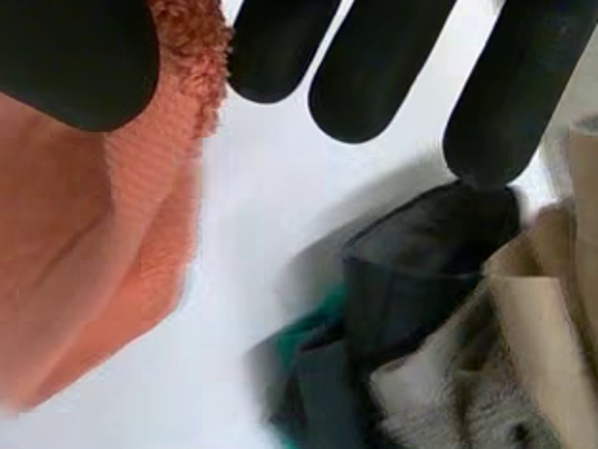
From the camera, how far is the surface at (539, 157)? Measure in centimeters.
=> Looks like 67.4 centimeters.
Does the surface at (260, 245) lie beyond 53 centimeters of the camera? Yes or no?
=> No
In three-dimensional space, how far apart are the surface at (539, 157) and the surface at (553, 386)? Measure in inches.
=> Straight line: 17.8 inches.
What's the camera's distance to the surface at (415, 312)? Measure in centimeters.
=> It's about 31.5 centimeters away.
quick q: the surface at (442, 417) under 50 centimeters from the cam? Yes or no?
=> Yes
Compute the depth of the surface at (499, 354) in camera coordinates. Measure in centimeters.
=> 29.0 centimeters from the camera.
